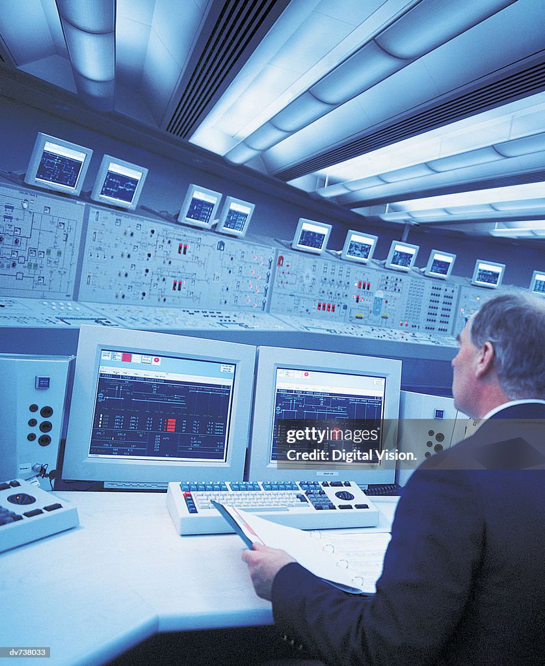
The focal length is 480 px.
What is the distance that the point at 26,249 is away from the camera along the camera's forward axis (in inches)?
142

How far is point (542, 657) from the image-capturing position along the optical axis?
73 centimetres

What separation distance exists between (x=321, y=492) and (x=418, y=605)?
31.1 inches

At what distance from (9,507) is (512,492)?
105 centimetres

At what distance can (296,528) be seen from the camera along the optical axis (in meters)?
1.32

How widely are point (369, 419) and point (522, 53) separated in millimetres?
2011

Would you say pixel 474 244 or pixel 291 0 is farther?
pixel 474 244

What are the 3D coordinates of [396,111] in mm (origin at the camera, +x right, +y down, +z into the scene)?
(863, -1542, 3332)

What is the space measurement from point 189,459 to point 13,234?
2871 mm

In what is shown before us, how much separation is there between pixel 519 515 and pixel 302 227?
4996 mm

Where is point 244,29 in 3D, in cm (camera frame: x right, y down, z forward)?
(-15, -158, 250)

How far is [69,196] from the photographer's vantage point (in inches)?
150

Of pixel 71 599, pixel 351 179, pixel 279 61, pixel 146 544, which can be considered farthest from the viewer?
pixel 351 179

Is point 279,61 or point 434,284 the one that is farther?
point 434,284

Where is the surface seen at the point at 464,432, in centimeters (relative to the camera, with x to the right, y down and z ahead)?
(72, 37, 179)

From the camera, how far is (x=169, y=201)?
557 cm

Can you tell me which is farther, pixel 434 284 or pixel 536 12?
pixel 434 284

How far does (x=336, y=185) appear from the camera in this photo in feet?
18.7

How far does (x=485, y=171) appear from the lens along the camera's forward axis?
4.17 metres

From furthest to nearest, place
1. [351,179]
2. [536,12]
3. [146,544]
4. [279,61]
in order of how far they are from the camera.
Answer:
[351,179], [279,61], [536,12], [146,544]

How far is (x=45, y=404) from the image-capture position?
1.34 meters

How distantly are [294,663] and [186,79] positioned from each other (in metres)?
3.46

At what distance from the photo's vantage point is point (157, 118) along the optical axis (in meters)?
4.76
